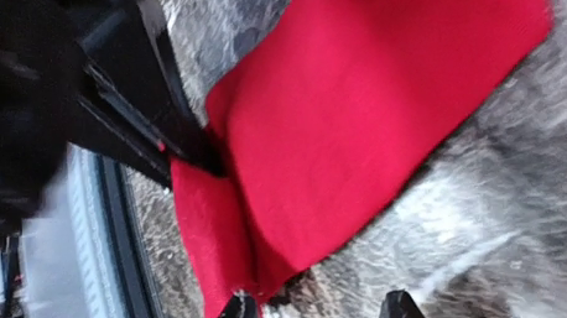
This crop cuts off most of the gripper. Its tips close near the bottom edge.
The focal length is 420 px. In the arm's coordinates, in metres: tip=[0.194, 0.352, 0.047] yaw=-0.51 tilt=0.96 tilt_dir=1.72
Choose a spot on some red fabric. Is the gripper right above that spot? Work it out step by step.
Red fabric: at (421, 1)
Spot straight below the gripper: (416, 286)
Gap right in the picture ≈ 0.008 m
Gap up in the picture ≈ 0.076 m
Picture right, in the arm's axes = (cos(yaw), sin(yaw)) = (cos(-0.51), sin(-0.51)) = (0.873, -0.488)
Picture up, in the arm's axes = (-sin(yaw), cos(yaw)) = (0.488, 0.873)
Move = gap right × picture right + gap up × picture up = 0.008 × (0.873, -0.488) + 0.076 × (0.488, 0.873) = (0.044, 0.062) m
Target = tip + move = (0.194, 0.352) + (0.044, 0.062) = (0.238, 0.414) m
Length of the move = √(0.044² + 0.062²) = 0.076 m
Lined up (within 0.02 m)? 0.076 ≥ 0.02, so no
